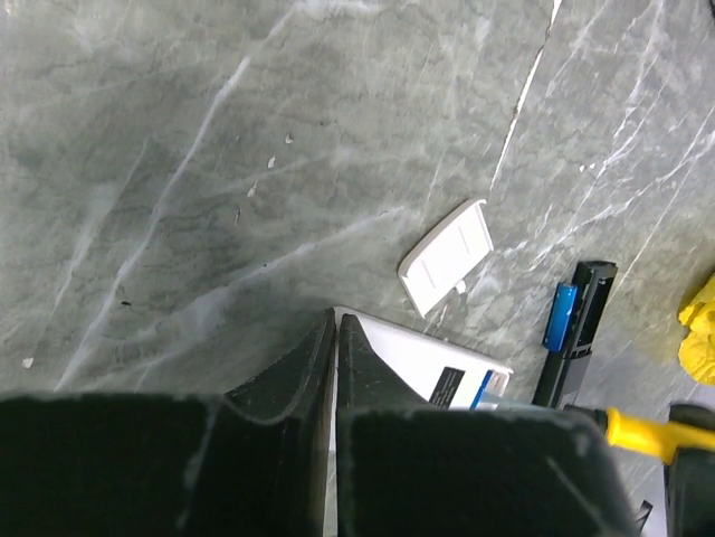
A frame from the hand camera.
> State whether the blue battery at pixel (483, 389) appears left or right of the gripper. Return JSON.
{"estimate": "right"}
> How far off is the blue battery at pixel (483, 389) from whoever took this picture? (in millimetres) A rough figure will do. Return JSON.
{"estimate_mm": 212}
